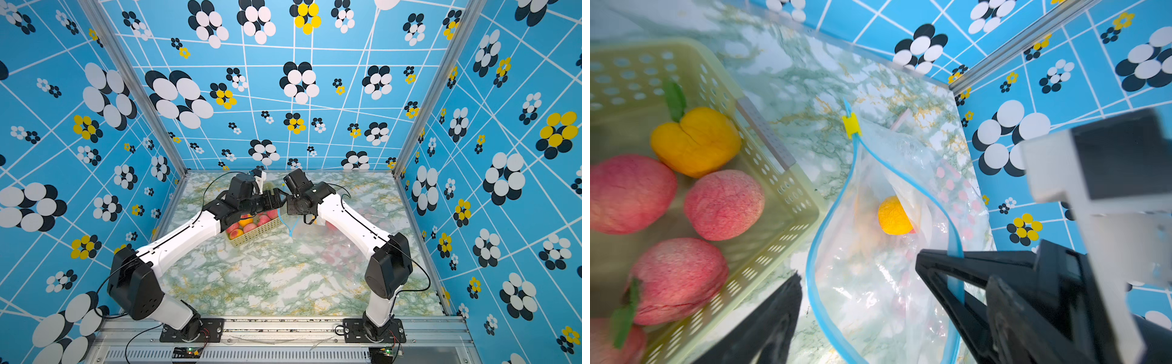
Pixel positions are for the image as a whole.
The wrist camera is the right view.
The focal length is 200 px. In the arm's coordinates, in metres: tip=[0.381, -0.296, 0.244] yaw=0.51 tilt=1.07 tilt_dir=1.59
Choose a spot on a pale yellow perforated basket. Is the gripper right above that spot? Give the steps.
Pale yellow perforated basket: pixel (778, 176)
Going straight down, the gripper lands at: (771, 275)
Offset right in the image ≈ -0.026 m (measured in the arm's xy plane; from this camera angle, the point appears right of the landing spot)
Offset up in the image ≈ 0.099 m
Image right, in the arm's axes = (cos(yaw), sin(yaw)) = (cos(0.51), sin(0.51)) = (0.873, 0.488)
Image up, in the arm's axes = (-sin(yaw), cos(yaw)) = (-0.488, 0.873)
Move = offset right × image right + offset up × image up = -0.026 × (0.873, 0.488) + 0.099 × (-0.488, 0.873) = (-0.071, 0.074) m
New position = tip + move = (0.381, -0.296) + (-0.071, 0.074) = (0.310, -0.222) m
Distance to move = √((-0.071)² + 0.074²) = 0.103 m
Lined up (within 0.02 m)? 0.103 ≥ 0.02, so no
